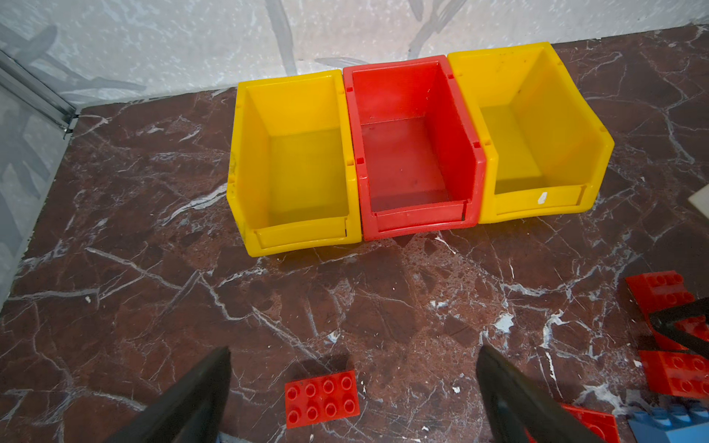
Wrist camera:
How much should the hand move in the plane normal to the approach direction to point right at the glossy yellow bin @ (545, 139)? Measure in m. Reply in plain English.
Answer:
To center the glossy yellow bin @ (545, 139) on the tool axis, the gripper moves 0.234 m right and 0.036 m up.
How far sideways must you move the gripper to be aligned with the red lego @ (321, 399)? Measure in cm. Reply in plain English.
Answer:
The arm's lateral step to align the jaws with the red lego @ (321, 399) is 2.6 cm left.
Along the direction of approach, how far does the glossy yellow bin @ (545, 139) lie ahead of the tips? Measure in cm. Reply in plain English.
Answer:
The glossy yellow bin @ (545, 139) lies ahead of the gripper tips, along the gripper axis, by 24.2 cm.
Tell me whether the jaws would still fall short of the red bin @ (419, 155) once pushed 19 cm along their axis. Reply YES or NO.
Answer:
YES.
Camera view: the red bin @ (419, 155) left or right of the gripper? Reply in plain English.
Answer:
For alignment with the red bin @ (419, 155), the direction of travel is right.
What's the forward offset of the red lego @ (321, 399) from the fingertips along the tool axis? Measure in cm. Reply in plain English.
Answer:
The approach-axis offset between the TCP and the red lego @ (321, 399) is 6.8 cm.
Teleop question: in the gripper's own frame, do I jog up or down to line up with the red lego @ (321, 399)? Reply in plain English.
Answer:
For pointing at the red lego @ (321, 399), the required vertical shift in the gripper frame is down.
